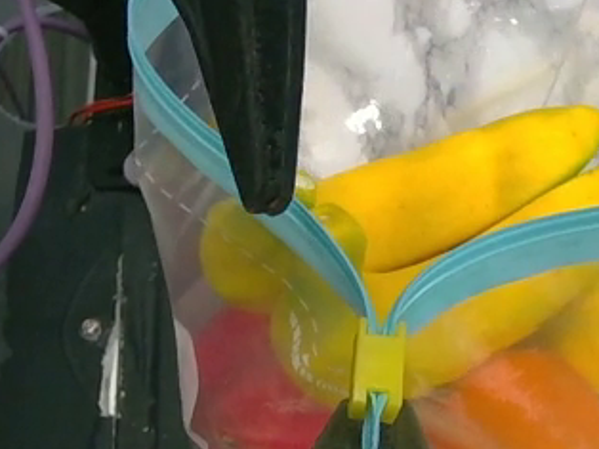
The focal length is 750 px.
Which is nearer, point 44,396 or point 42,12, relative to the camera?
point 44,396

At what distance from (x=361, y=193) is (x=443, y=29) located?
29.9cm

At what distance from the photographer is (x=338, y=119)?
46.4 centimetres

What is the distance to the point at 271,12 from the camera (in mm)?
91

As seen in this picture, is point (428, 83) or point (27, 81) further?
point (27, 81)

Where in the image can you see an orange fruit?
(538, 436)

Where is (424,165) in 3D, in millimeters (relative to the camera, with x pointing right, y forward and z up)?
(39, 235, 18)

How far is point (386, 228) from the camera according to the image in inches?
8.57

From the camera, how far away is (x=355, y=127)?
459 millimetres

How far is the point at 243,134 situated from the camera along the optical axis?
0.325 feet

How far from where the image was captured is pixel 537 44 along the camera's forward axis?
474mm

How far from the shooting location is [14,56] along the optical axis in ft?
1.70

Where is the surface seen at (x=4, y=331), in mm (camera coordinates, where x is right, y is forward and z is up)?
(-155, 420, -58)

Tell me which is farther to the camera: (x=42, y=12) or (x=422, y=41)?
(x=42, y=12)

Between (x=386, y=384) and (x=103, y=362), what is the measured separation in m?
0.32

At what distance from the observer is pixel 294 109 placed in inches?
3.87

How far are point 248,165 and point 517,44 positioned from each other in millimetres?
416

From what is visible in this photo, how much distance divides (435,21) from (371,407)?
1.364 ft

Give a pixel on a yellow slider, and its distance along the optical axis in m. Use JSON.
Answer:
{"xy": [378, 375], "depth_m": 0.113}
